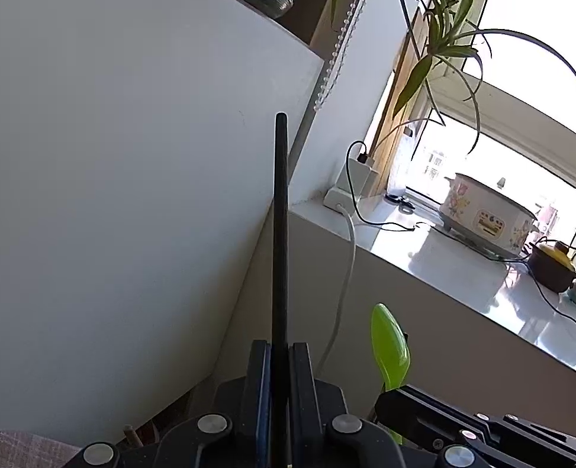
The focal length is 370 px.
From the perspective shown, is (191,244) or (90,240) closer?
(90,240)

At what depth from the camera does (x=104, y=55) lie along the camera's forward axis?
0.569 feet

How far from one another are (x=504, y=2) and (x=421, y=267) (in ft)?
3.490

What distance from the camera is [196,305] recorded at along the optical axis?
427mm

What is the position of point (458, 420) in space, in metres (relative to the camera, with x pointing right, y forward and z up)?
(0.075, 0.131, -0.080)

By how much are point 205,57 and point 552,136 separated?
1.120m

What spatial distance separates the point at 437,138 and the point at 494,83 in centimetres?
27.6

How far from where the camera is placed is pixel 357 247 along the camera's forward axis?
1.477 feet

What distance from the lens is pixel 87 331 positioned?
0.874 feet

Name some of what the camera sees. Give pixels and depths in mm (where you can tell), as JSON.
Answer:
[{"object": "long black chopstick", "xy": [281, 216]}, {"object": "spoon", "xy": [390, 344], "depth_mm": 165}]

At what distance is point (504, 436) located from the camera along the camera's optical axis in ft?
0.434

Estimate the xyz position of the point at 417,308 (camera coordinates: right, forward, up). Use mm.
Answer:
(161, 425, -90)

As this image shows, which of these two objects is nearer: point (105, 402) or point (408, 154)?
point (105, 402)

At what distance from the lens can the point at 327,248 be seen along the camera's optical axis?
46.6cm

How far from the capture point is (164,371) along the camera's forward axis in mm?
427

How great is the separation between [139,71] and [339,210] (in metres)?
0.411

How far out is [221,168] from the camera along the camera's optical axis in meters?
0.340

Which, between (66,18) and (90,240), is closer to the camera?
(66,18)
